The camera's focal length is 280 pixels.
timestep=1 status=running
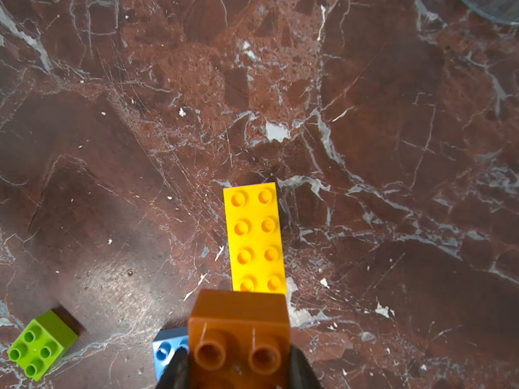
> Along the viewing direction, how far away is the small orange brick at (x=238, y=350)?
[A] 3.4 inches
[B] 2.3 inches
A
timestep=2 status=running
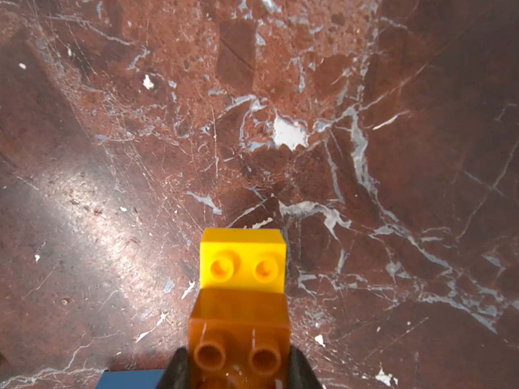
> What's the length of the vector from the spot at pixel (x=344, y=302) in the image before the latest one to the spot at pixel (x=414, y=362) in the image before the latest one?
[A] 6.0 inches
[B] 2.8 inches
B
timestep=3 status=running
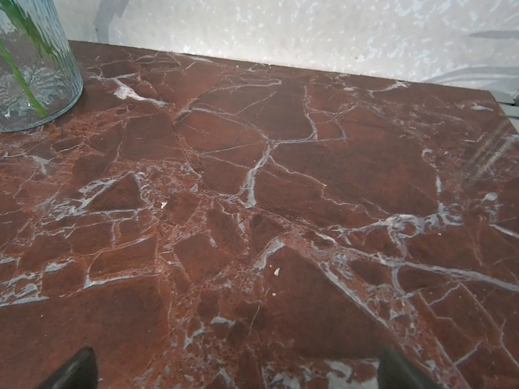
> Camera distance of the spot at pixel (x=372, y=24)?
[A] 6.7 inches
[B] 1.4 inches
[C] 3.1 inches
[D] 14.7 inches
D
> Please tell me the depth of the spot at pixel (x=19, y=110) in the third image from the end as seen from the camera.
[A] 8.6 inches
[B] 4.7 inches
A
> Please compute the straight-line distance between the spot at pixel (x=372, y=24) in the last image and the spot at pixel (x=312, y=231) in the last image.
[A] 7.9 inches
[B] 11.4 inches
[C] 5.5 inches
B
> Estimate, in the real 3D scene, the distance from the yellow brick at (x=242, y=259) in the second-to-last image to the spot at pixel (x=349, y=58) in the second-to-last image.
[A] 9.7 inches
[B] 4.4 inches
B
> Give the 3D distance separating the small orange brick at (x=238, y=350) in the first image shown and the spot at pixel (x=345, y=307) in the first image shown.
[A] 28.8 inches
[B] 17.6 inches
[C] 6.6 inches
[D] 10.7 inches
C
